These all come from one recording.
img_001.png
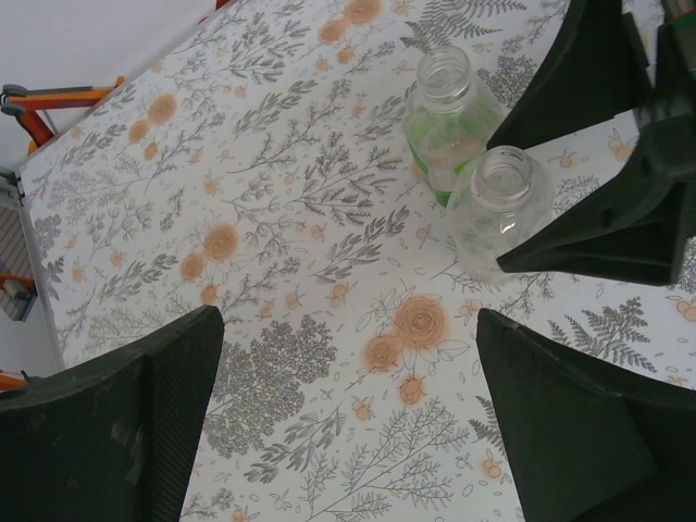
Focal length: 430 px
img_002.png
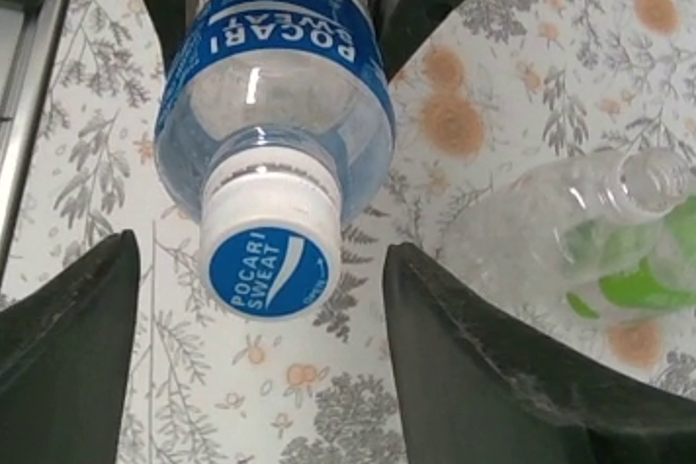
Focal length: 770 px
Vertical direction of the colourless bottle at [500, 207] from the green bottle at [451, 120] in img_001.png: down
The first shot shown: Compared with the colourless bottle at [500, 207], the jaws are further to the left in the image.
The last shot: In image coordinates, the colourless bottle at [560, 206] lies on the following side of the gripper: right.
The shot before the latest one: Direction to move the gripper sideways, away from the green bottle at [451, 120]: left.
